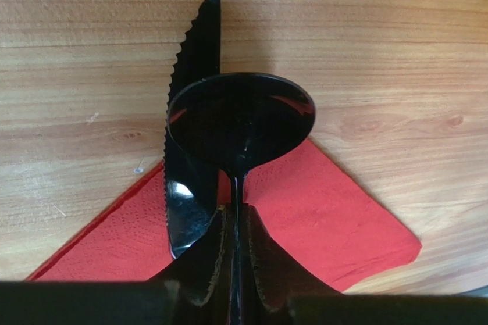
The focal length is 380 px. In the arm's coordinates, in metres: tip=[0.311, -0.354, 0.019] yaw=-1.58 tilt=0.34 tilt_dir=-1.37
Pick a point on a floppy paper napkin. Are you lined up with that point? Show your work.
Floppy paper napkin: pixel (338, 214)
Spot straight below the gripper: (231, 199)
Offset right in the picture ≈ 0.052 m
Offset up in the picture ≈ -0.028 m
Picture right, in the arm's axes = (cos(yaw), sin(yaw)) = (cos(-1.58), sin(-1.58)) = (-0.009, -1.000)
Picture up, in the arm's axes = (-sin(yaw), cos(yaw)) = (1.000, -0.009)
Move = offset right * picture right + offset up * picture up = 0.052 * (-0.009, -1.000) + (-0.028) * (1.000, -0.009) = (-0.028, -0.052) m
New position = tip + move = (0.311, -0.354) + (-0.028, -0.052) = (0.283, -0.406) m
Distance to move = sqrt((-0.028)^2 + (-0.052)^2) = 0.059 m
Lined up (within 0.02 m)? 0.059 >= 0.02, so no
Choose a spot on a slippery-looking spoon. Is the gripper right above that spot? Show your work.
Slippery-looking spoon: pixel (242, 118)
Spot straight below the gripper: (231, 199)
Offset right in the picture ≈ 0.000 m
Offset up in the picture ≈ 0.053 m
Picture right, in the arm's axes = (cos(yaw), sin(yaw)) = (cos(-1.58), sin(-1.58)) = (-0.009, -1.000)
Picture up, in the arm's axes = (-sin(yaw), cos(yaw)) = (1.000, -0.009)
Move = offset right * picture right + offset up * picture up = 0.000 * (-0.009, -1.000) + 0.053 * (1.000, -0.009) = (0.053, 0.000) m
New position = tip + move = (0.311, -0.354) + (0.053, 0.000) = (0.364, -0.354) m
Distance to move = sqrt(0.053^2 + 0.000^2) = 0.053 m
Lined up (within 0.02 m)? 0.053 >= 0.02, so no
